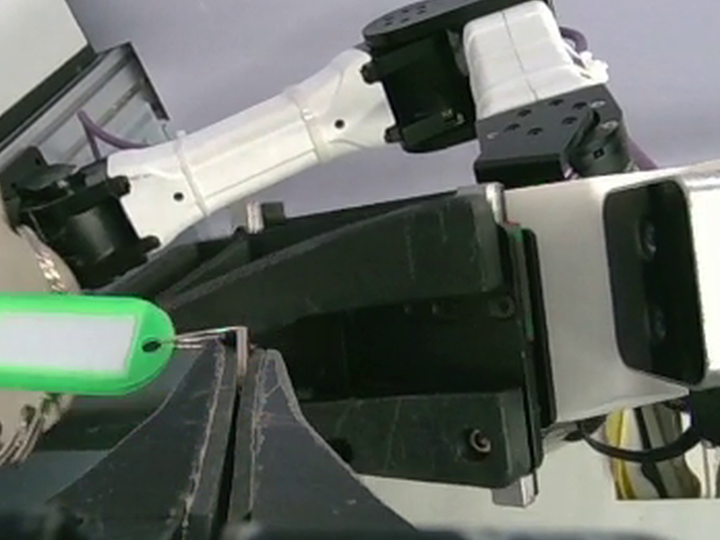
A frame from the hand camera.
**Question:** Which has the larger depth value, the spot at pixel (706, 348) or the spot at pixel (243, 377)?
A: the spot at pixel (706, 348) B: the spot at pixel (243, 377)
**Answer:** A

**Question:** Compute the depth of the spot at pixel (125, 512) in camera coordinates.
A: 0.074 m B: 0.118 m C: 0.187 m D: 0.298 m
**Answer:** A

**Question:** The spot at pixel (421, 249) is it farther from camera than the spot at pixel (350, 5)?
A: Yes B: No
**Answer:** B

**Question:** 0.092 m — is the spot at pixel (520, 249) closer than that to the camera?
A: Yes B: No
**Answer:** B

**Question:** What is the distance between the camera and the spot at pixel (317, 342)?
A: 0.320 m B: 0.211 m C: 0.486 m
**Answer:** B

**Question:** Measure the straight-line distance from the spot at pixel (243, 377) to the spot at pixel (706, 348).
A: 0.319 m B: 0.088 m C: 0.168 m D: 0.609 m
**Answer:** B

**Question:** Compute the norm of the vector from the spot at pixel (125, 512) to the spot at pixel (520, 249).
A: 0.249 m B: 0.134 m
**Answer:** B

